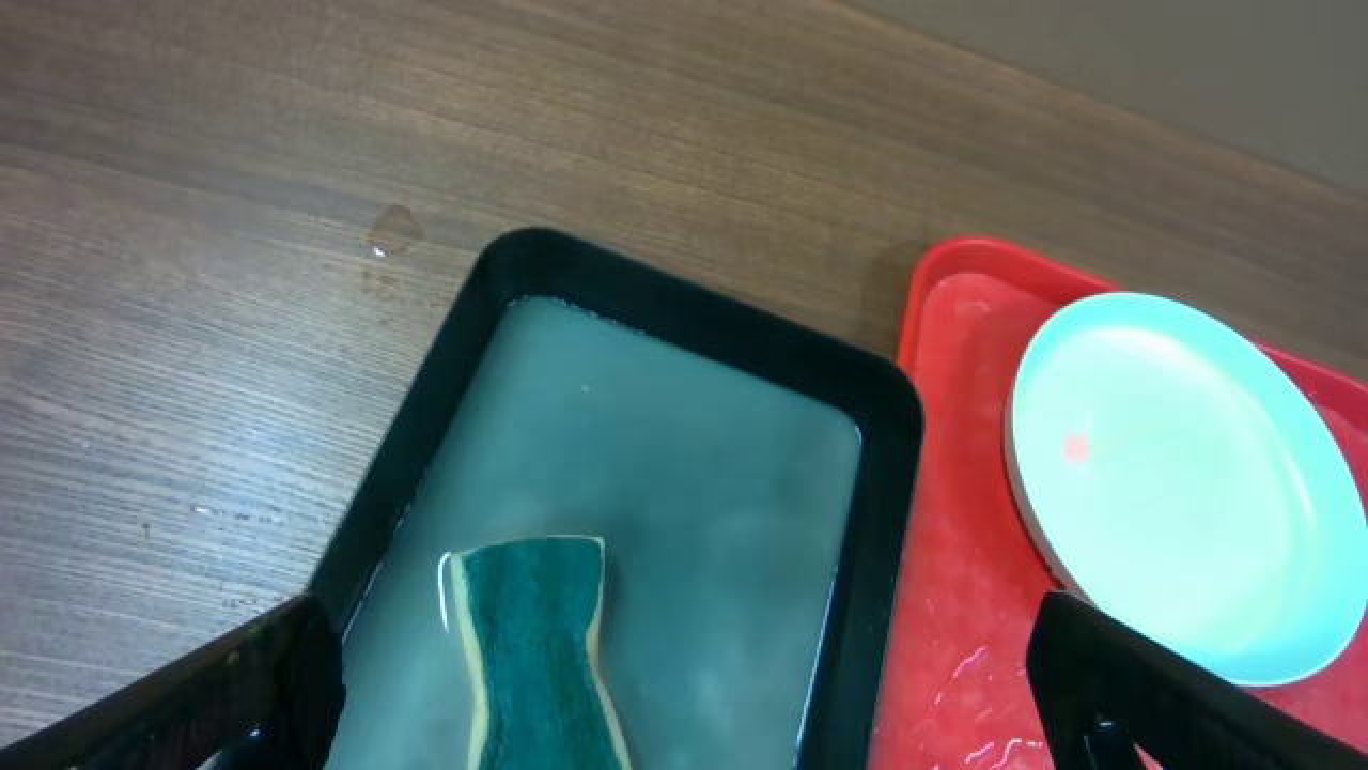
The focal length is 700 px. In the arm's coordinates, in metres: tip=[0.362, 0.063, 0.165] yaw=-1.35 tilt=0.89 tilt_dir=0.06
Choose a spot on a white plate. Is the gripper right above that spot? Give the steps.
White plate: at (1185, 488)
Going straight down, the gripper lands at: (592, 668)
Gap right in the picture ~ 0.286 m
Gap up in the picture ~ 0.086 m
Picture right, in the arm's axes = (cos(yaw), sin(yaw)) = (cos(-1.35), sin(-1.35)) = (0.219, -0.976)
Picture up, in the arm's axes = (-sin(yaw), cos(yaw)) = (0.976, 0.219)
Move = gap right * picture right + gap up * picture up = 0.286 * (0.219, -0.976) + 0.086 * (0.976, 0.219) = (0.147, -0.260) m
Target = tip + move = (0.362, 0.063) + (0.147, -0.260) = (0.509, -0.197) m
Length of the move = sqrt(0.147**2 + (-0.260)**2) = 0.299 m
Lined up (within 0.02 m)? 0.299 >= 0.02, so no
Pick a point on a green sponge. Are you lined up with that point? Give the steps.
Green sponge: at (524, 580)
Going straight down, the gripper lands at: (592, 668)
Gap right in the picture ~ -0.025 m
Gap up in the picture ~ 0.027 m
Picture right, in the arm's axes = (cos(yaw), sin(yaw)) = (cos(-1.35), sin(-1.35)) = (0.219, -0.976)
Picture up, in the arm's axes = (-sin(yaw), cos(yaw)) = (0.976, 0.219)
Move = gap right * picture right + gap up * picture up = -0.025 * (0.219, -0.976) + 0.027 * (0.976, 0.219) = (0.021, 0.030) m
Target = tip + move = (0.362, 0.063) + (0.021, 0.030) = (0.383, 0.093) m
Length of the move = sqrt(0.021**2 + 0.030**2) = 0.037 m
Lined up (within 0.02 m)? 0.037 >= 0.02, so no
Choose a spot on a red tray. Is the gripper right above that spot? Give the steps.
Red tray: at (956, 706)
Going straight down, the gripper lands at: (592, 668)
Gap right in the picture ~ 0.148 m
Gap up in the picture ~ -0.012 m
Picture right, in the arm's axes = (cos(yaw), sin(yaw)) = (cos(-1.35), sin(-1.35)) = (0.219, -0.976)
Picture up, in the arm's axes = (-sin(yaw), cos(yaw)) = (0.976, 0.219)
Move = gap right * picture right + gap up * picture up = 0.148 * (0.219, -0.976) + (-0.012) * (0.976, 0.219) = (0.021, -0.147) m
Target = tip + move = (0.362, 0.063) + (0.021, -0.147) = (0.383, -0.084) m
Length of the move = sqrt(0.021**2 + (-0.147)**2) = 0.148 m
Lined up (within 0.02 m)? 0.148 >= 0.02, so no
